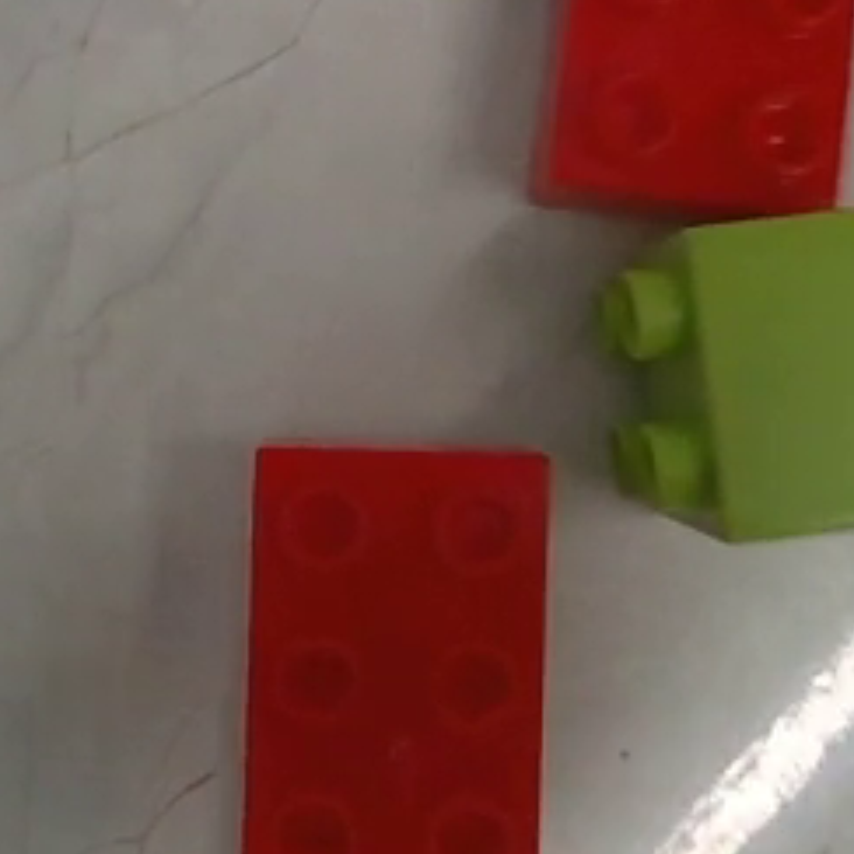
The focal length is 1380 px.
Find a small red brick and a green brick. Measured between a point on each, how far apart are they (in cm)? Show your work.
Small red brick: at (701, 57), depth ≈ 14.8 cm
Green brick: at (782, 372), depth ≈ 13.4 cm
Offset in the image plane ≈ 3.4 cm
Depth offset = 14.8 − 13.4 = 1.4 cm
Total distance = √(offset in the image plane² + depth offset²) = √(3.4² + 1.4²) = 3.7 cm
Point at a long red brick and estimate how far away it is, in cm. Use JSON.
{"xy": [397, 747], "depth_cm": 14.5}
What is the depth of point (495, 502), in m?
0.146
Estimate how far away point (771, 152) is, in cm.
14.7
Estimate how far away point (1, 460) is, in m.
0.164
